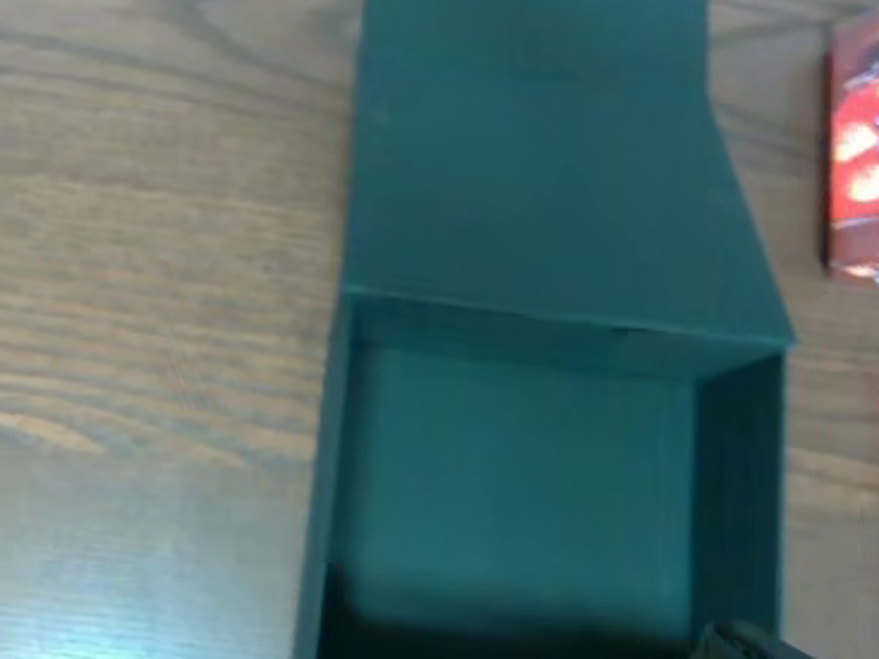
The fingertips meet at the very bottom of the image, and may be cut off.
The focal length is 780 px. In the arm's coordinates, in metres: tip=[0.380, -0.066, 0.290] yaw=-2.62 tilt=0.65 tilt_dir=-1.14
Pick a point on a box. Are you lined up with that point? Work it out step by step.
Box: pixel (552, 442)
Where the gripper would land if lowered vertically: (282, 560)
Offset right in the picture ≈ 0.139 m
Offset up in the picture ≈ 0.061 m
Picture right, in the arm's axes = (cos(yaw), sin(yaw)) = (cos(-2.62), sin(-2.62)) = (-0.867, -0.498)
Picture up, in the arm's axes = (-sin(yaw), cos(yaw)) = (0.498, -0.867)
Move = offset right × picture right + offset up × picture up = 0.139 × (-0.867, -0.498) + 0.061 × (0.498, -0.867) = (-0.090, -0.122) m
New position = tip + move = (0.380, -0.066) + (-0.090, -0.122) = (0.290, -0.188) m
Length of the move = √((-0.090)² + (-0.122)²) = 0.152 m
Lined up (within 0.02 m)? 0.152 ≥ 0.02, so no
